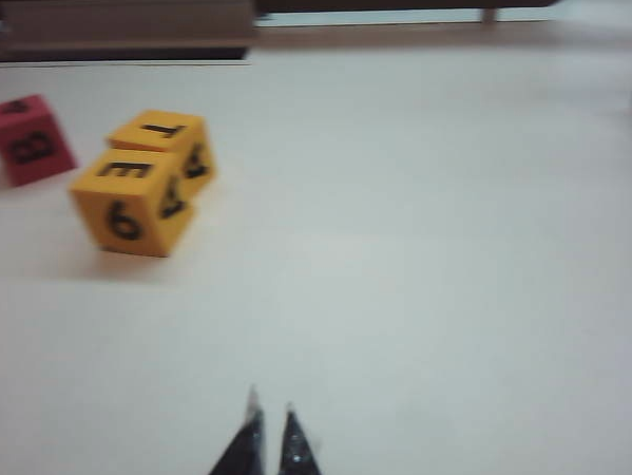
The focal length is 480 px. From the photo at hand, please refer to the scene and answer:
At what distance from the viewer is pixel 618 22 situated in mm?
647

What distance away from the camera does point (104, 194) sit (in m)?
0.29

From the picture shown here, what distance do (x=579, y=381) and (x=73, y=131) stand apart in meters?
0.46

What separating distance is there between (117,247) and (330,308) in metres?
0.15

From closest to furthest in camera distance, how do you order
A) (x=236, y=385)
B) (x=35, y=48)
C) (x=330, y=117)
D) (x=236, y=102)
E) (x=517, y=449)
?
(x=517, y=449) → (x=236, y=385) → (x=330, y=117) → (x=236, y=102) → (x=35, y=48)

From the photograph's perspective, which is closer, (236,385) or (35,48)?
(236,385)

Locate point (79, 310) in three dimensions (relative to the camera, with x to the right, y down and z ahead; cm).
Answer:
(-13.6, 4.2, 27.9)

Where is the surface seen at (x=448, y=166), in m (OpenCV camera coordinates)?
(0.106, -0.057, 0.383)

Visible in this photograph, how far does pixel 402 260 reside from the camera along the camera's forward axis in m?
0.30

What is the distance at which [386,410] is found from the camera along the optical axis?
0.725ft

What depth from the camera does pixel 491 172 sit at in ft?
1.22

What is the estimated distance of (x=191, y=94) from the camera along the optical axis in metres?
0.52

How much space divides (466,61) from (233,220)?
0.38m

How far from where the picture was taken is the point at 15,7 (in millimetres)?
677

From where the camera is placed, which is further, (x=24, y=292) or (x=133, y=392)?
(x=24, y=292)

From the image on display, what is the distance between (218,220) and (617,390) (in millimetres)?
254

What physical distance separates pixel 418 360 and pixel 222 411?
9.8 centimetres

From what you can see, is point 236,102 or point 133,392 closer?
point 133,392

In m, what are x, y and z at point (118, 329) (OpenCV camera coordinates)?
(-0.109, 0.051, 0.266)

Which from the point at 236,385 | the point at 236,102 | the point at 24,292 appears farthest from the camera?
the point at 236,102

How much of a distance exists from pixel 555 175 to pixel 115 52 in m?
0.57

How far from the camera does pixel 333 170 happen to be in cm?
38.7

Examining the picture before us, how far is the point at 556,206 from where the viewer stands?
0.34 meters
